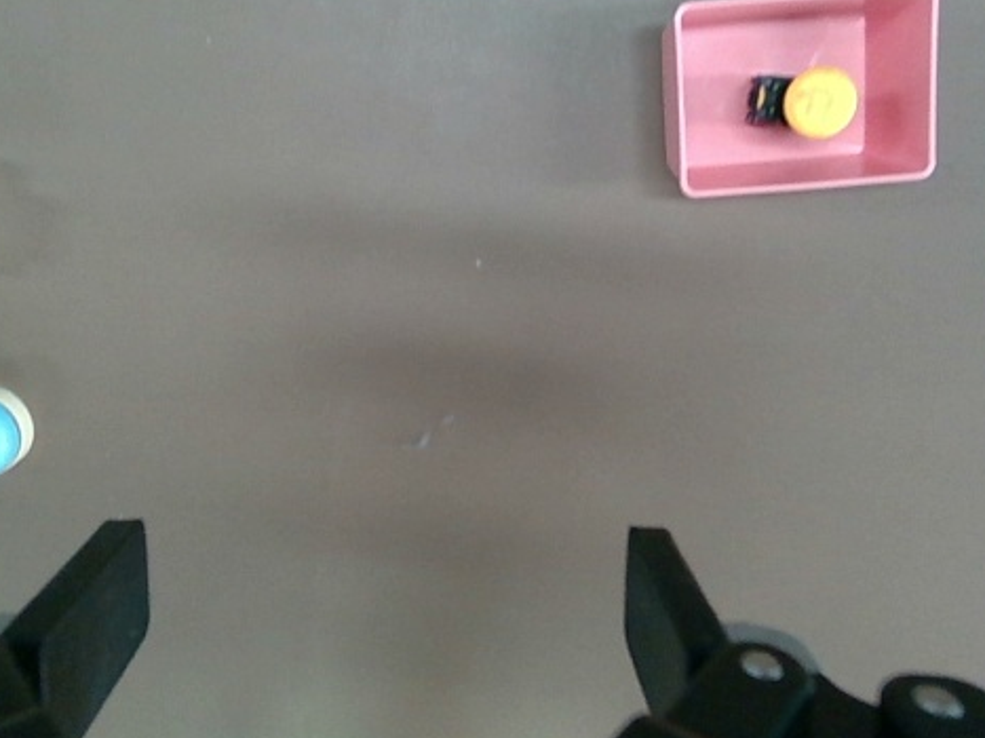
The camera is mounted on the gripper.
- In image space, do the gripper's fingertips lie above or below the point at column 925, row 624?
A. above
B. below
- A
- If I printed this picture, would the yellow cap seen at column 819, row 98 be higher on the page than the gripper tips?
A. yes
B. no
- A
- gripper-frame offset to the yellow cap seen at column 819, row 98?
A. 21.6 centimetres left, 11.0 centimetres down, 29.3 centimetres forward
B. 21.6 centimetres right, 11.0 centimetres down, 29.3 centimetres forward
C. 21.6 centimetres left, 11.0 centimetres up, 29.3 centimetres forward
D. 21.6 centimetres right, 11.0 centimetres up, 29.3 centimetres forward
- D
